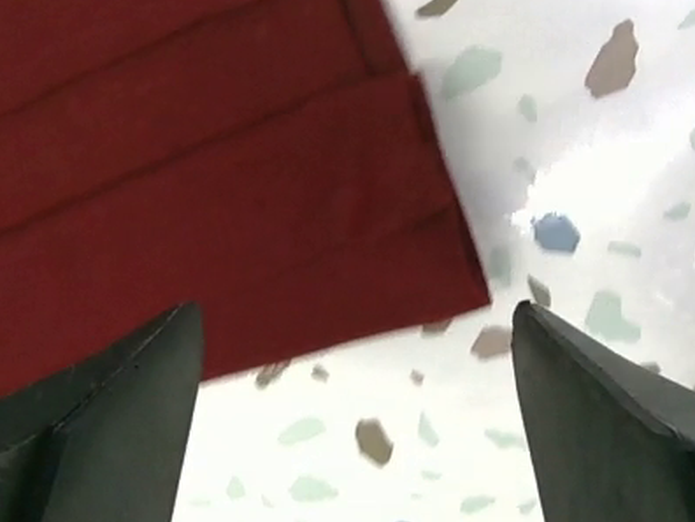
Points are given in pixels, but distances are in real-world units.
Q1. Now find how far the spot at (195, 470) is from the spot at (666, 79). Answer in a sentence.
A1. From the spot at (666, 79) to the spot at (195, 470) it is 0.217 m.

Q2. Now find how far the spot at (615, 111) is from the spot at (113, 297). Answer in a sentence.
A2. From the spot at (113, 297) to the spot at (615, 111) it is 0.176 m.

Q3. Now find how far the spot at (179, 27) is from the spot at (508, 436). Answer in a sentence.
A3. From the spot at (508, 436) to the spot at (179, 27) it is 0.177 m.

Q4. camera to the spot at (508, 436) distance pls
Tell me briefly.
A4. The depth of the spot at (508, 436) is 0.249 m.

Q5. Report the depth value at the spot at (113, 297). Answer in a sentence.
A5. The photo places the spot at (113, 297) at a depth of 0.243 m.

